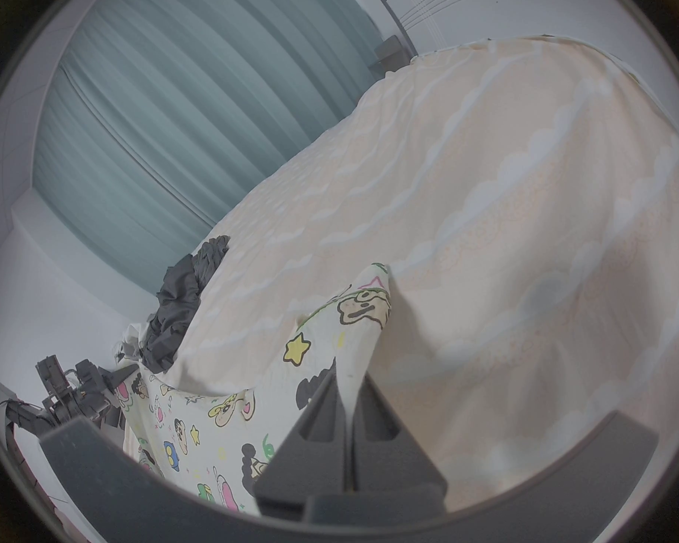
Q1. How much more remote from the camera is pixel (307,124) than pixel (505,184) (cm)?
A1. Looks like 91.9 cm.

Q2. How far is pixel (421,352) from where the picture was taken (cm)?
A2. Looks like 10.5 cm.

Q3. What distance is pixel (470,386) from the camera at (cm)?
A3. 7.2 cm, roughly.

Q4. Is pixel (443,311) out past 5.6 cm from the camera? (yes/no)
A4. yes

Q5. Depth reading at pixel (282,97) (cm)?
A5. Estimated at 85.6 cm.

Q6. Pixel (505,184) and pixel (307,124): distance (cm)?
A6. ~129.2 cm

